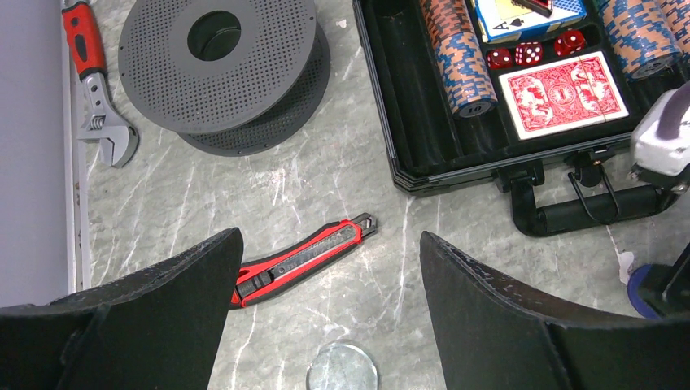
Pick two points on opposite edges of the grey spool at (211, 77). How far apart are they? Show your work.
Physical span ≈ 20.1 cm
Edges: (120, 77), (327, 77)
Span in the image = 327 - 120 = 207 px
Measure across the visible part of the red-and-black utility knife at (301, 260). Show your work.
Physical span ≈ 3.2 cm
Edges: (294, 245), (309, 277)
Span in the image = √((309 - 294)² + (277 - 245)²) = 35 px
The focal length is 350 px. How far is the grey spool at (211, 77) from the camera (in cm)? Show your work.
Distance = focal length × physical span / span in the image = 350 × 20.1 / 207 = 34.0 cm
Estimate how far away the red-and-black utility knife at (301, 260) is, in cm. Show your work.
Distance = focal length × physical span / span in the image = 350 × 3.2 / 35 = 32.0 cm
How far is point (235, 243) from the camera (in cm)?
14.2
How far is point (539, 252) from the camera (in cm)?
30.7
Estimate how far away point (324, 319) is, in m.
0.324
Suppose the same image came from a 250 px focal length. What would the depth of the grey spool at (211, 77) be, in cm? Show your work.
Distance = focal length × physical span / span in the image = 250 × 20.1 / 207 = 24.3 cm
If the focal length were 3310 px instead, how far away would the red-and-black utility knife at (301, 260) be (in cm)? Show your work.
Distance = focal length × physical span / span in the image = 3310 × 3.2 / 35 = 302.6 cm
